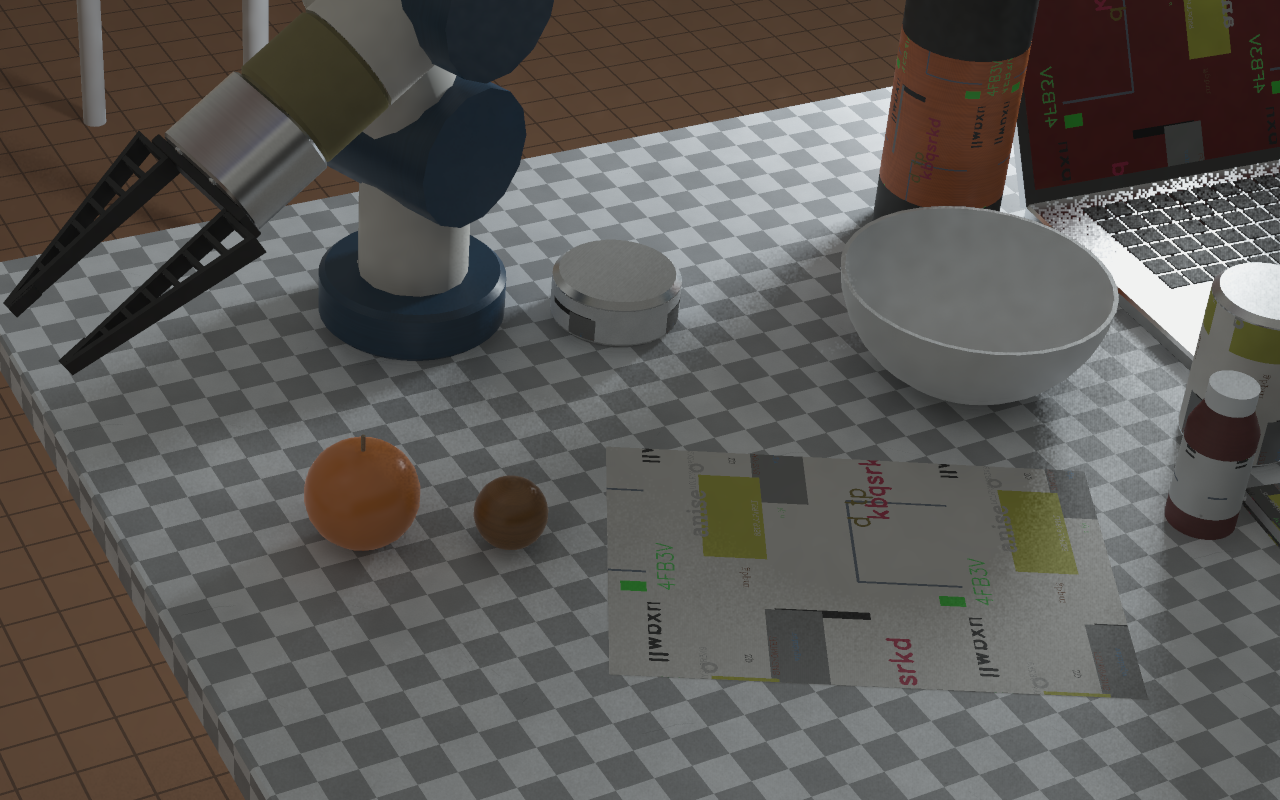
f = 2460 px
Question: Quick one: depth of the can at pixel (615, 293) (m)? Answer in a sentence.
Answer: From where the picture was taken, the can at pixel (615, 293) is about 1.59 meters away.

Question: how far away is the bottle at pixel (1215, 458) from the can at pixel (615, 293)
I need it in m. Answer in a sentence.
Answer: The real-world distance between the can at pixel (615, 293) and the bottle at pixel (1215, 458) is approximately 0.39 meters.

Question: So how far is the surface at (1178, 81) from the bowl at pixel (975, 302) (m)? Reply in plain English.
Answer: Straight-line distance, the surface at (1178, 81) to the bowl at pixel (975, 302): 0.29 meters.

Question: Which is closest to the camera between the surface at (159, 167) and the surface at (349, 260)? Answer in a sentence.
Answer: Looking at the surface at (159, 167) and the surface at (349, 260), what sits nearer the lens is the surface at (159, 167).

